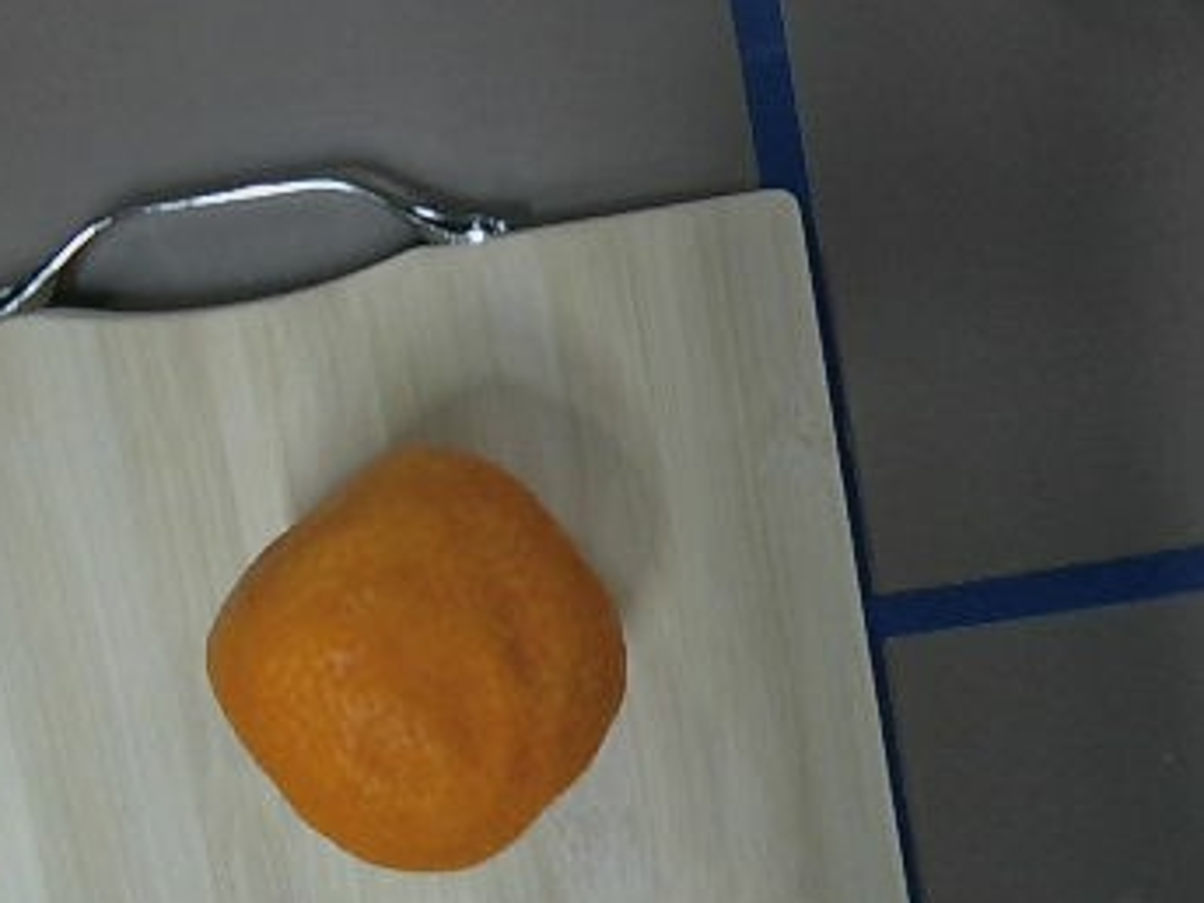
(1) is a 11 centimeters opening between the fingers wide enough for the orange at (414, 652)?
Solution: yes
(2) Camera stays still; the orange at (414, 652) moves. Right or left to be horizontally centred?
Solution: right
